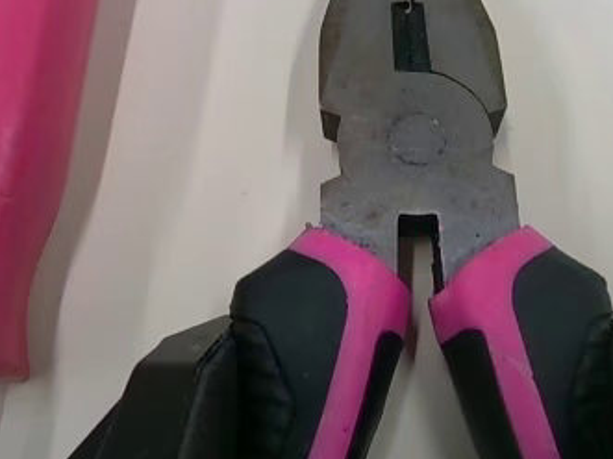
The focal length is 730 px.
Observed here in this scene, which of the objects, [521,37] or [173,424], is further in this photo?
[521,37]

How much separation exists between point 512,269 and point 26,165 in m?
0.07

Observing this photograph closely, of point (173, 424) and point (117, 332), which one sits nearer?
point (173, 424)

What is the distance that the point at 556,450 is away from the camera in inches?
3.01

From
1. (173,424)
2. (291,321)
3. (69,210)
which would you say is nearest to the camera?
(173,424)

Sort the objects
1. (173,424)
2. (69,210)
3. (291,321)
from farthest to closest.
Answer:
(69,210) → (291,321) → (173,424)

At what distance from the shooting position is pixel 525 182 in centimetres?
11.1

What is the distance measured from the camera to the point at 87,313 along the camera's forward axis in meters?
0.11

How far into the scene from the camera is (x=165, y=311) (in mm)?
109

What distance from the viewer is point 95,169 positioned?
12.0 cm

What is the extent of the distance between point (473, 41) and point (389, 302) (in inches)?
1.72

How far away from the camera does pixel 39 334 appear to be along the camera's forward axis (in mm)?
109

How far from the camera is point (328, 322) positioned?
9.1 cm

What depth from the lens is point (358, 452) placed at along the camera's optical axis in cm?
8.9

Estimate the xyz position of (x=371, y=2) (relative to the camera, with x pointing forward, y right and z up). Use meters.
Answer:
(0.115, 0.010, 0.035)

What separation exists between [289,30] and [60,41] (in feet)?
0.12

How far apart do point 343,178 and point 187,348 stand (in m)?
0.03

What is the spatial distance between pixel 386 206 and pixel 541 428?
37mm

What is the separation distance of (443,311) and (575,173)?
37 millimetres

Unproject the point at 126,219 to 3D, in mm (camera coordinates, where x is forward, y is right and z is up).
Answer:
(116, -28, 1)

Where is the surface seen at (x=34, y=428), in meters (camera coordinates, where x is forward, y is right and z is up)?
(0.104, -0.038, -0.028)

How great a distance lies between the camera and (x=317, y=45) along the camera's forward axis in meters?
0.12

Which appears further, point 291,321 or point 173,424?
point 291,321
